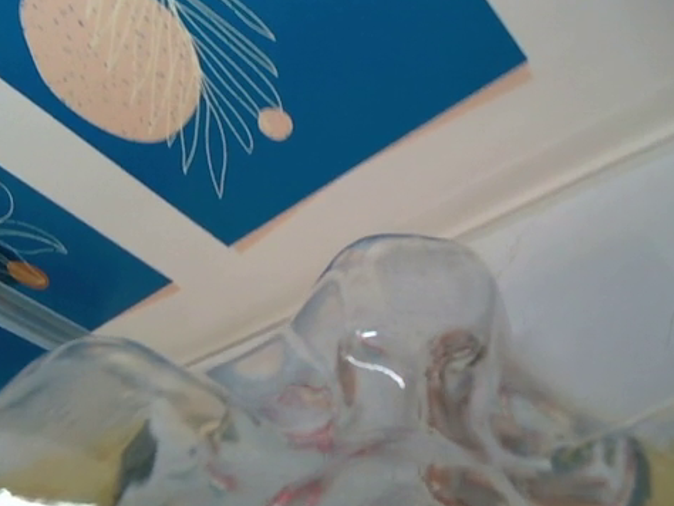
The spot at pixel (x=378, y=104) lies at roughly 52 centimeters from the camera.
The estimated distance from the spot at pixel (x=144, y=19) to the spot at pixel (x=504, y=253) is 39 centimeters.
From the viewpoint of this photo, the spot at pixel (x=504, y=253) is 53 centimeters away.
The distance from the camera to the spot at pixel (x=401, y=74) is 49 centimeters.
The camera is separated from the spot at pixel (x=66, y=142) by 62 centimeters.
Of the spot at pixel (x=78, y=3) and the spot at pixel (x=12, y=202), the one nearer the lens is the spot at pixel (x=78, y=3).
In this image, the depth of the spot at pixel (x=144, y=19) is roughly 50 centimeters.
